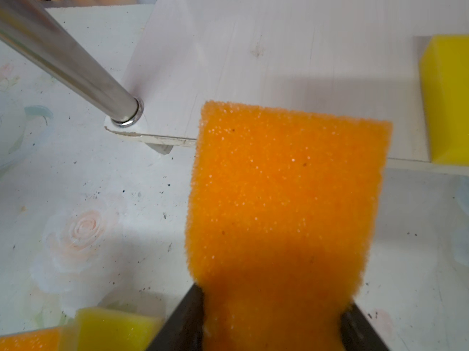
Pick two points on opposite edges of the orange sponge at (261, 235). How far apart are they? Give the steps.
Actual size: about 6.4 cm
Edges: (186, 226), (368, 249)
Apparent size = sqrt((368 - 186)^2 + (249 - 226)^2) = 183 px
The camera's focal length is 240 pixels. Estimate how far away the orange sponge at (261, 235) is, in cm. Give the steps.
Distance from the camera = focal length * actual size / apparent size = 240 * 6.4 / 183 = 8.4 cm
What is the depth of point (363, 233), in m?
0.08
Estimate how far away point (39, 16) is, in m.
0.14
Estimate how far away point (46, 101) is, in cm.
33.2
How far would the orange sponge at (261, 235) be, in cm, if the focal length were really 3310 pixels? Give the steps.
Distance from the camera = focal length * actual size / apparent size = 3310 * 6.4 / 183 = 115.8 cm
